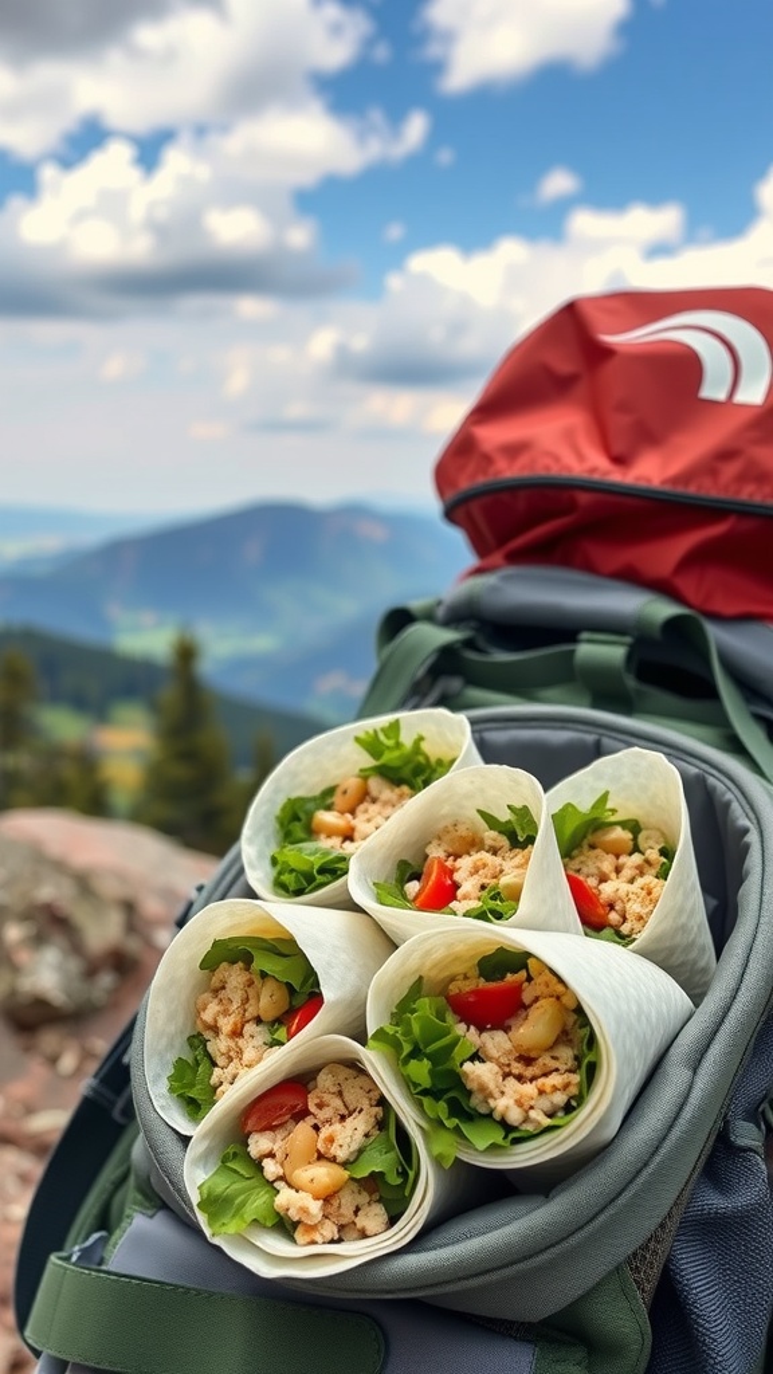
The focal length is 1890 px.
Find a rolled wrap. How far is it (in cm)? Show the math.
Pixel: (601, 997)
Endpoints: (381, 968), (651, 1070)
Span in the image = √((651 - 381)² + (1070 - 968)²) = 289 px
Physical span ≈ 10.3 cm
Distance = focal length × physical span / span in the image = 1890 × 10.3 / 289 = 67.4 cm
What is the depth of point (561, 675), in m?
0.969
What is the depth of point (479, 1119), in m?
0.672
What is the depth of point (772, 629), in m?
0.962
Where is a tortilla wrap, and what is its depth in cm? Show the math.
Pixel: (275, 1240)
Endpoints: (193, 1141), (471, 1204)
Span in the image = √((471 - 193)² + (1204 - 1141)²) = 285 px
Physical span ≈ 10.1 cm
Distance = focal length × physical span / span in the image = 1890 × 10.1 / 285 = 67.0 cm
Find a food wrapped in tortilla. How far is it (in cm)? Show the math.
Pixel: (317, 1165)
Endpoints: (187, 1182), (467, 1170)
Span in the image = √((467 - 187)² + (1182 - 1170)²) = 280 px
Physical span ≈ 10.0 cm
Distance = focal length × physical span / span in the image = 1890 × 10.0 / 280 = 67.5 cm
